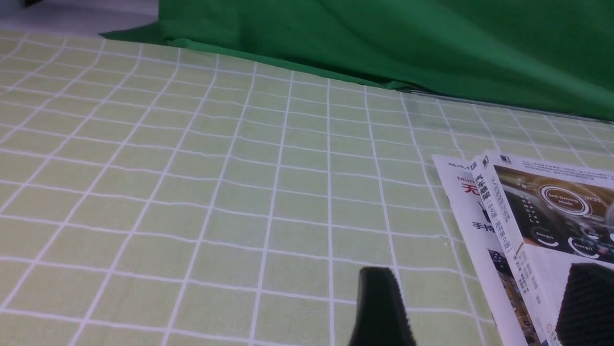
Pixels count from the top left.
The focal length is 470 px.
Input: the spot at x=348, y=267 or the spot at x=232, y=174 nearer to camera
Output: The spot at x=348, y=267.
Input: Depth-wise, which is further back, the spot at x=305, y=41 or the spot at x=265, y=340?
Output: The spot at x=305, y=41.
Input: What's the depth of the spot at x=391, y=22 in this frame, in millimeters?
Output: About 602 millimeters.
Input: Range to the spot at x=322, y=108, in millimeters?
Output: About 570 millimeters.
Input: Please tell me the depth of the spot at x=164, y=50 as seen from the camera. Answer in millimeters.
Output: About 649 millimeters.
